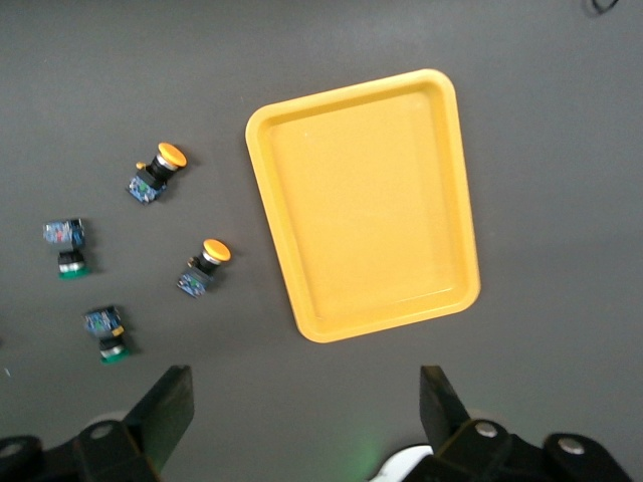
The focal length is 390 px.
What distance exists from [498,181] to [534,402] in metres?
0.383

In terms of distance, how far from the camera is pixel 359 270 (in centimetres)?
56.4

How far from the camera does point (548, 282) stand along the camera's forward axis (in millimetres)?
585

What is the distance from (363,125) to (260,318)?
0.314 meters

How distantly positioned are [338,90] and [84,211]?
37.6 centimetres

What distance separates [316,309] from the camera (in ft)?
1.896

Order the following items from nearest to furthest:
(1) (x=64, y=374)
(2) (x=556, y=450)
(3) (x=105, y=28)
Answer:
(2) (x=556, y=450)
(3) (x=105, y=28)
(1) (x=64, y=374)

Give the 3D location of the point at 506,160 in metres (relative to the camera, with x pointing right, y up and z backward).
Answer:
(0.251, 0.113, -0.531)

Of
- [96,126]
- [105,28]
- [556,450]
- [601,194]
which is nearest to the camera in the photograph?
[556,450]

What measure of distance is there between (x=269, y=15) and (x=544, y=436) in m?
0.780

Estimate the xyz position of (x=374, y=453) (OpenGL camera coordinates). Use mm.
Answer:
(85, -359, -657)

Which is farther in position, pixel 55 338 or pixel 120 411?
pixel 120 411

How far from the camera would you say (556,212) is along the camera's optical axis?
0.554 meters

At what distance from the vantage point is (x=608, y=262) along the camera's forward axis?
1.902 ft

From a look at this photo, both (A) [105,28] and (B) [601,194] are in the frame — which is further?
(B) [601,194]

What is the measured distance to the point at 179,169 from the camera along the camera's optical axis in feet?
1.657

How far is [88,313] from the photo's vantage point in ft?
1.801

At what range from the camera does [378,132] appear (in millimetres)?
511

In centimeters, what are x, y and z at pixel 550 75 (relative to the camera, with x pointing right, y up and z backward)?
(29.5, 21.8, -50.3)

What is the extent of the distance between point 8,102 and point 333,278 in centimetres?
47.6

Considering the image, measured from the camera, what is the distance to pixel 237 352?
595mm

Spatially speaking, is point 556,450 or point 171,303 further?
point 171,303

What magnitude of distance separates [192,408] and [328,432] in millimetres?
549
